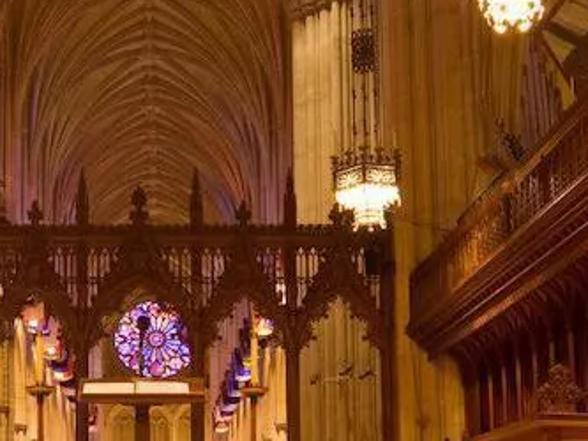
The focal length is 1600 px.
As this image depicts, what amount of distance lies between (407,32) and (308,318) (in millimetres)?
3961

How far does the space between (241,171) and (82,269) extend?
91.8 feet

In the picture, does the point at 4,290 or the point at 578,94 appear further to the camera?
the point at 4,290

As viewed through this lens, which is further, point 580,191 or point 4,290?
point 4,290

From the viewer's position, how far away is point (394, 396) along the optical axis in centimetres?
2078

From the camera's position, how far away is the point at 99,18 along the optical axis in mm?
43807

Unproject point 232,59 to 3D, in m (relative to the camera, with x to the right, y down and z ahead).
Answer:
(-1.71, -4.47, 44.37)

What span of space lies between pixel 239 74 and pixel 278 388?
987 centimetres

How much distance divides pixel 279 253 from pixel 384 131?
4.96 meters

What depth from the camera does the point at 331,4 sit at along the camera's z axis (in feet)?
96.6

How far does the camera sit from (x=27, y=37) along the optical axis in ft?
129

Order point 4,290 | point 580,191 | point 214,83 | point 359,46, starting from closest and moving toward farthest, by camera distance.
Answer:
point 580,191
point 4,290
point 359,46
point 214,83

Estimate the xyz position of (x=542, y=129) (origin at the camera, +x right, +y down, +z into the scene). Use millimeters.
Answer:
(2992, -1098, 19683)

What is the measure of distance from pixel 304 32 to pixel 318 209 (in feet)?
11.9

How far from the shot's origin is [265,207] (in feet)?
141

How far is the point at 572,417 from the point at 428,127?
13.5m

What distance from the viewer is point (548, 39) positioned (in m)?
15.8

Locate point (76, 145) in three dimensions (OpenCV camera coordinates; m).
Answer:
(-6.91, -2.39, 50.66)

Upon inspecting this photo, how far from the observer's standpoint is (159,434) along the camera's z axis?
62793mm

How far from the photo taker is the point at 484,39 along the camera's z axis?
20290 millimetres

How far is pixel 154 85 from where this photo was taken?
4982 centimetres

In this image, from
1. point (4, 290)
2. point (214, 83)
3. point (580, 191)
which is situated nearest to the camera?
point (580, 191)

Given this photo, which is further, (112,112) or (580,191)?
(112,112)
